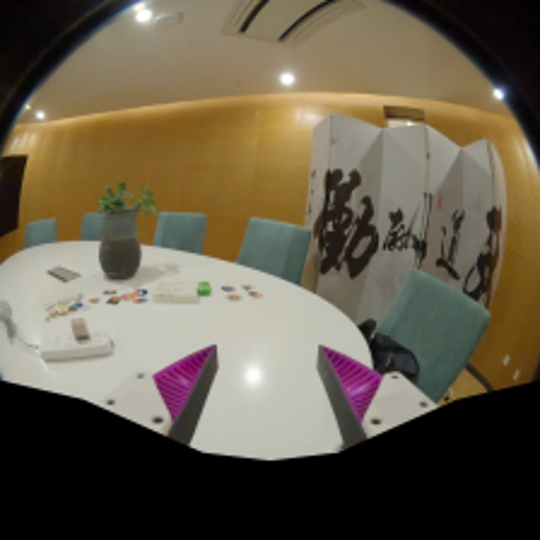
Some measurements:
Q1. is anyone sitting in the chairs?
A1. no, the chairs i can see have nobody in them.

Q2. depth check: the surface at (420, 172) beyond the white table seen at (242, 326)? Return a boolean.
A2. True

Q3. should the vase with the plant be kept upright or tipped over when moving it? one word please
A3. upright

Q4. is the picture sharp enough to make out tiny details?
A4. not really, it's low resolution and a bit soft, so tiny details are blurry.

Q5. depth from camera for the surface at (251, 290)
A5. 31.6 inches.

